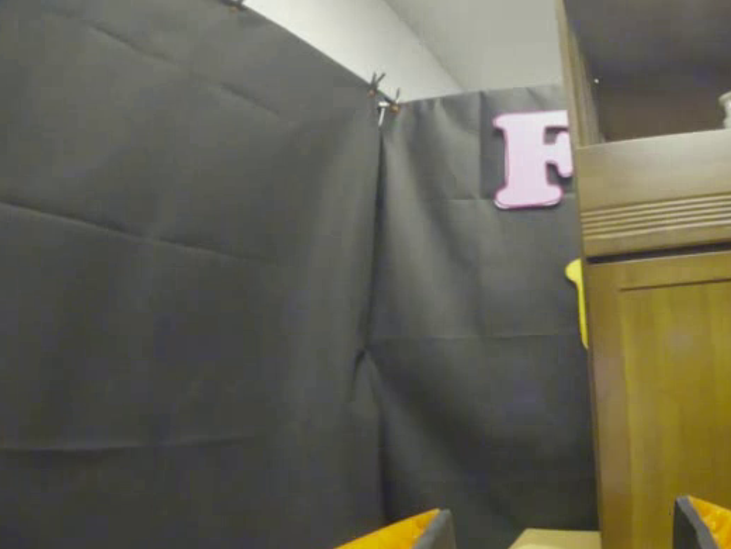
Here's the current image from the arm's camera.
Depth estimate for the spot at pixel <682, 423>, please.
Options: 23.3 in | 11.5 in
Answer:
11.5 in
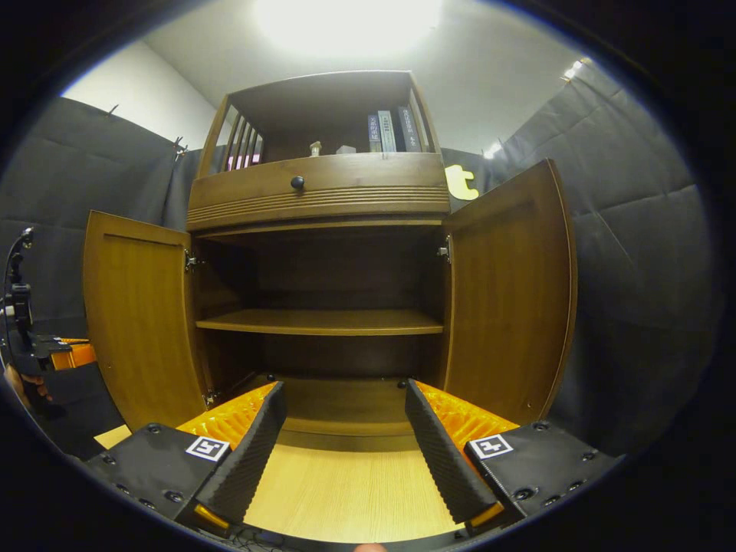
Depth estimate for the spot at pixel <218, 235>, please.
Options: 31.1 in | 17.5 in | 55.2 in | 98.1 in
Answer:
17.5 in
